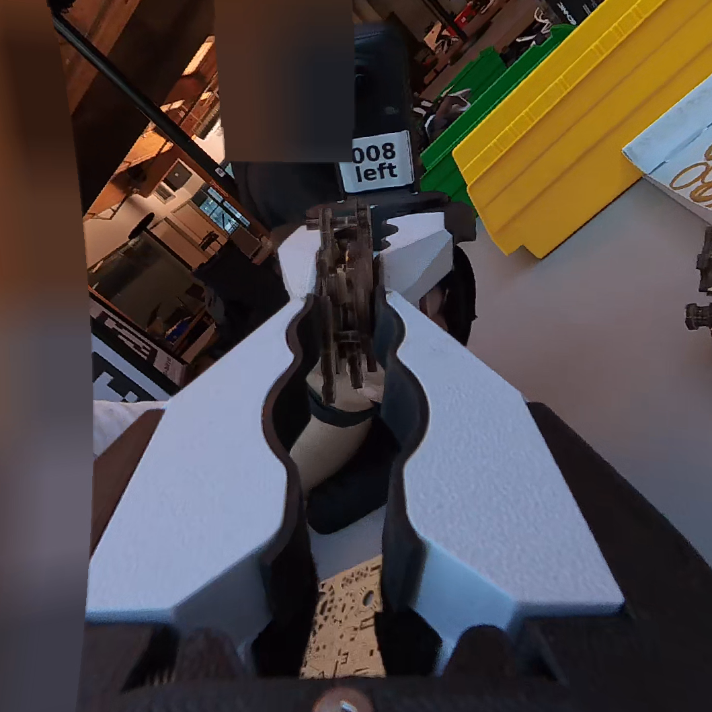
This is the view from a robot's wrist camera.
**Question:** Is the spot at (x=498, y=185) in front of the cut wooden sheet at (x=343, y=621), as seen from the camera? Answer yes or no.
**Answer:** No.

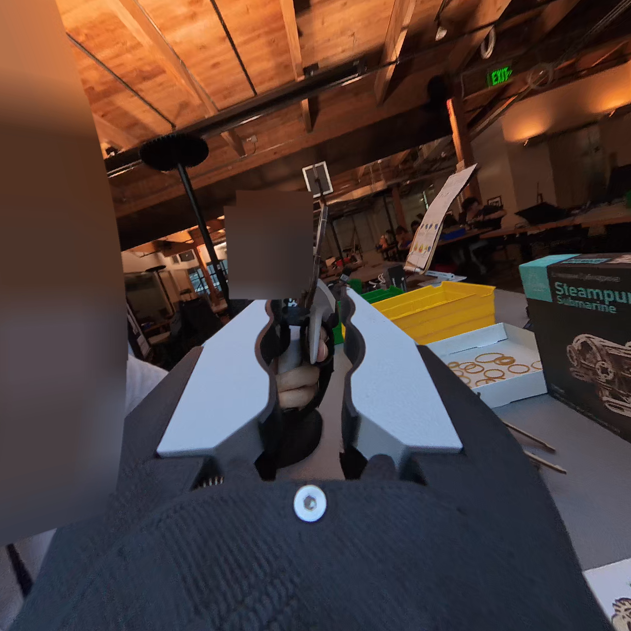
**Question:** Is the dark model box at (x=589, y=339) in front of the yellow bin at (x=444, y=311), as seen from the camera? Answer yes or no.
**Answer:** Yes.

